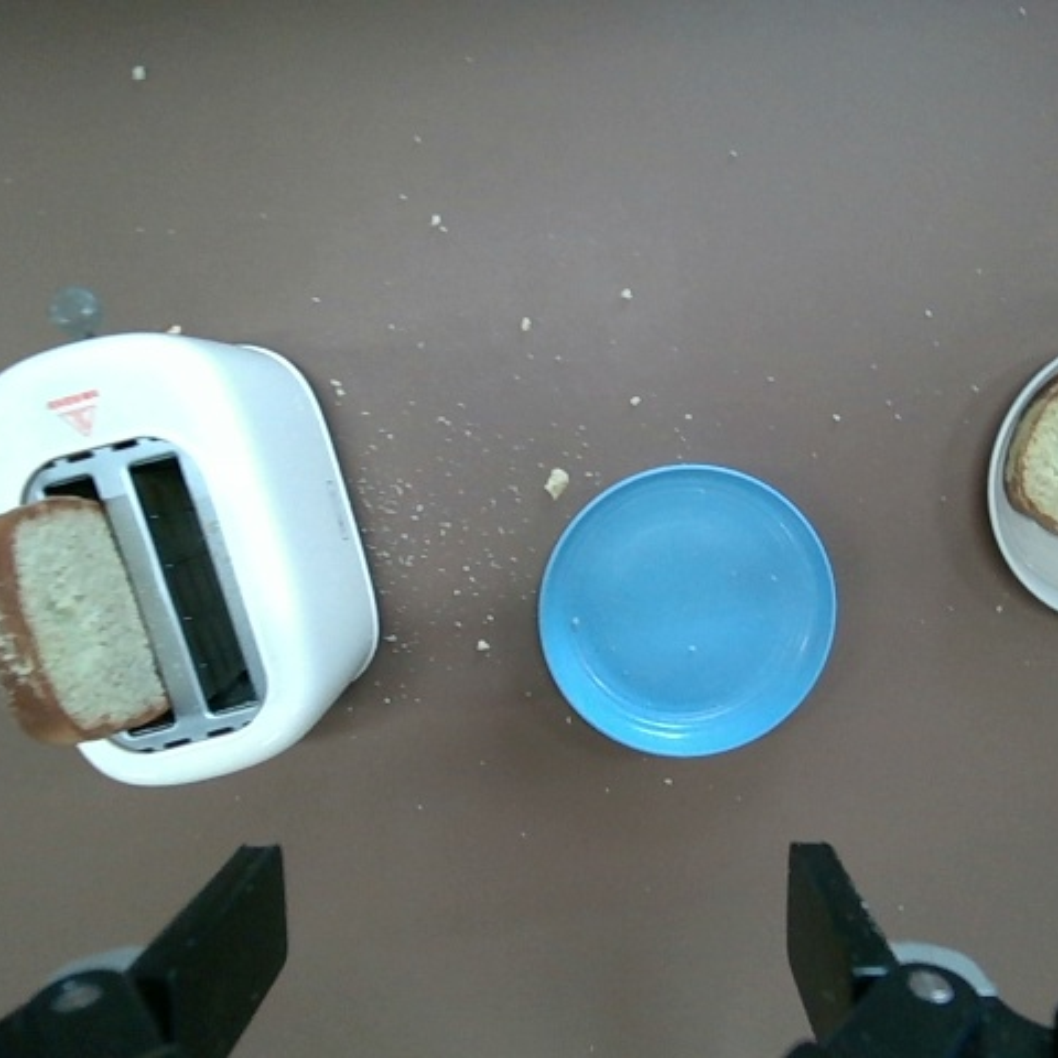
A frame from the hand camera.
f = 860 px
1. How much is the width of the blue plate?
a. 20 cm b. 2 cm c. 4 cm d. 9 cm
a
